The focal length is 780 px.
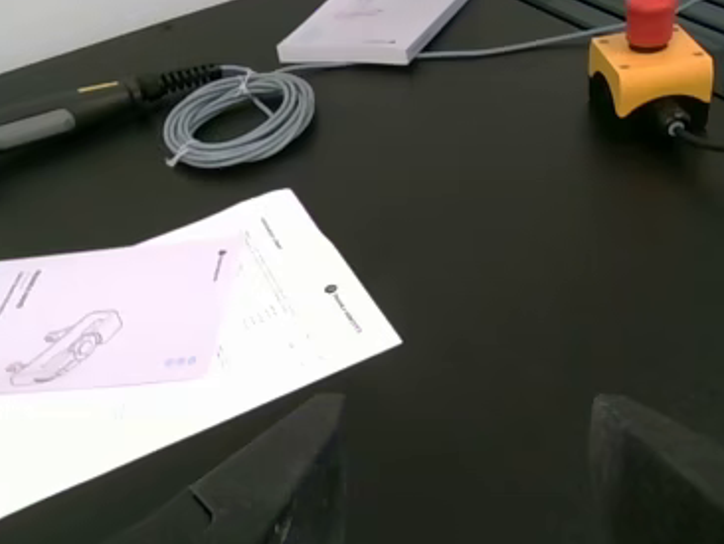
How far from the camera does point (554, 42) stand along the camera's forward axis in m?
0.763

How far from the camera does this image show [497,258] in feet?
1.688

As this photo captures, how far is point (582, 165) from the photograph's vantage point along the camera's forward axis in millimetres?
584

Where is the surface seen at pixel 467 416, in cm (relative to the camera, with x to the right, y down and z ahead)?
(5.7, 7.8, 41.3)

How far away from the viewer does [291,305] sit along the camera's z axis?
1.674ft

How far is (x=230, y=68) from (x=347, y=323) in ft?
1.364

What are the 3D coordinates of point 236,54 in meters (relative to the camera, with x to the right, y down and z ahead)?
(-0.138, -0.240, 0.867)

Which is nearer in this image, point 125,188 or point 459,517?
point 459,517

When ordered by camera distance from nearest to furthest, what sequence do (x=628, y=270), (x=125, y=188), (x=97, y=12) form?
(x=628, y=270), (x=125, y=188), (x=97, y=12)

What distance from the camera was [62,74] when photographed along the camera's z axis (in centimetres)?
91.3

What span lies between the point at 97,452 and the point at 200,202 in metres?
0.251

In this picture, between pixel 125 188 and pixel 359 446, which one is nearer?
pixel 359 446

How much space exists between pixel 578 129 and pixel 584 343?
0.823ft

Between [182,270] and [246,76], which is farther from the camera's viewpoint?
[246,76]

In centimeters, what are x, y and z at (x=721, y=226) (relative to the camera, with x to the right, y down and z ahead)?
(23.8, -3.0, 50.0)

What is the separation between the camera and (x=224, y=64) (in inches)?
33.51

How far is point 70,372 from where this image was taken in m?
0.492

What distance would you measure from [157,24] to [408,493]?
797mm

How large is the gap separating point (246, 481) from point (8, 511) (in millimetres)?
395

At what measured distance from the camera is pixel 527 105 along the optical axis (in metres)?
0.674

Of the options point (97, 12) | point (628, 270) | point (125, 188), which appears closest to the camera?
point (628, 270)

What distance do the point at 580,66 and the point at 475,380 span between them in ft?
1.338

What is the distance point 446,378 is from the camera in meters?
0.437
